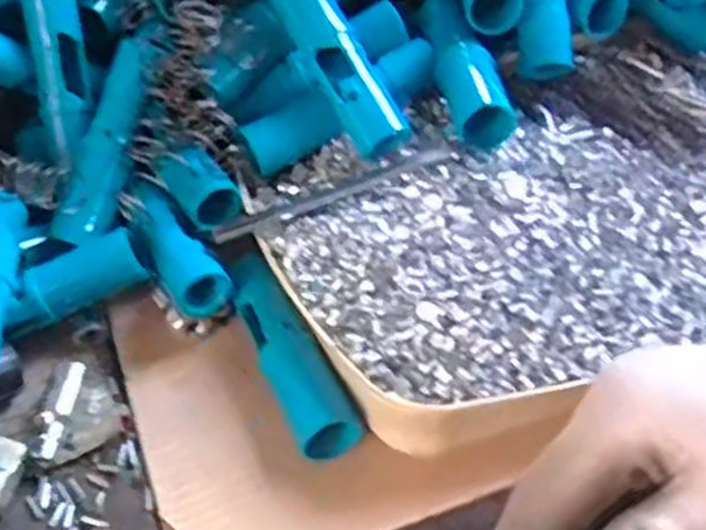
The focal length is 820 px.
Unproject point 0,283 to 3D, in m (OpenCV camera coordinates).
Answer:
(-0.175, 0.009, 0.393)

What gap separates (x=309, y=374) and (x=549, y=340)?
0.109 m

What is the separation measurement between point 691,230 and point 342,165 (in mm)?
179

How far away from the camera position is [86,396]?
1.357 ft

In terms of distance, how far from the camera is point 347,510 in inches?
14.31

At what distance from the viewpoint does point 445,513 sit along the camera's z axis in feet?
1.192

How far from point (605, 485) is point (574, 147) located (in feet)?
0.812

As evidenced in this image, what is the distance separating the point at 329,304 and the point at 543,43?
0.208 metres

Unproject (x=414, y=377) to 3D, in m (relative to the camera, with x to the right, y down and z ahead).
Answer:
(0.026, 0.049, 0.351)

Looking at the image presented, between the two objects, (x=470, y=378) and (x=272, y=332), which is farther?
(x=272, y=332)

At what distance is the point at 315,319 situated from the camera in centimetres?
38.0

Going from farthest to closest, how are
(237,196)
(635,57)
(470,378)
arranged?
(635,57) > (237,196) > (470,378)

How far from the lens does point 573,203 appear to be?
0.422 meters

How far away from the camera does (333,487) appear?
14.48 inches

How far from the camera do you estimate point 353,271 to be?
1.265 feet

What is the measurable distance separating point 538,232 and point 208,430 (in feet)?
0.610

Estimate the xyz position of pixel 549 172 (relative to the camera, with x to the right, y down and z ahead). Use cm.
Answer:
(10.2, -4.8, 43.8)

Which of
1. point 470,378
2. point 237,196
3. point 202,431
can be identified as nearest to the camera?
point 470,378

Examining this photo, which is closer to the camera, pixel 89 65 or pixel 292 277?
pixel 292 277

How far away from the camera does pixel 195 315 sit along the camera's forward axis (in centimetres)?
41.5

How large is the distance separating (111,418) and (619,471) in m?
0.255

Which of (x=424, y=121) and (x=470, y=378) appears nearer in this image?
(x=470, y=378)

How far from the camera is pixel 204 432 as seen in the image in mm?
393
